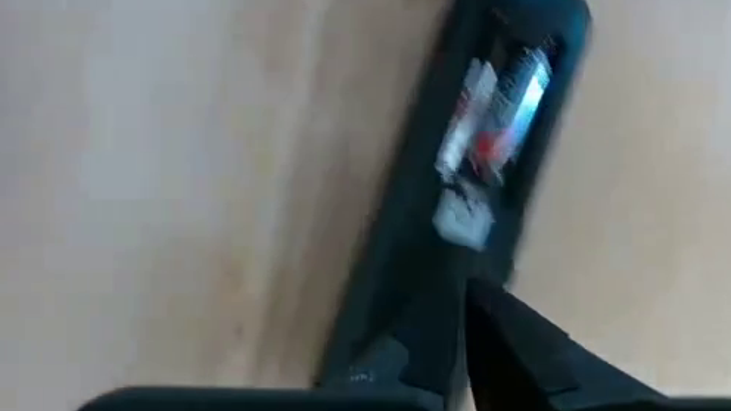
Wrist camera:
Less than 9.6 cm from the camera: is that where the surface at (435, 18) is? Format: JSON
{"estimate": false}

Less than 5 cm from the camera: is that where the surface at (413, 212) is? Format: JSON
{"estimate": false}

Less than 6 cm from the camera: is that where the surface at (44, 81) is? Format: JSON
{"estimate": false}

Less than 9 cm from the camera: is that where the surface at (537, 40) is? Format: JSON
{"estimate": false}

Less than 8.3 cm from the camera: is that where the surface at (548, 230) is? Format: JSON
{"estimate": false}

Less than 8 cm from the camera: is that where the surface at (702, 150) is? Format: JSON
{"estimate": false}

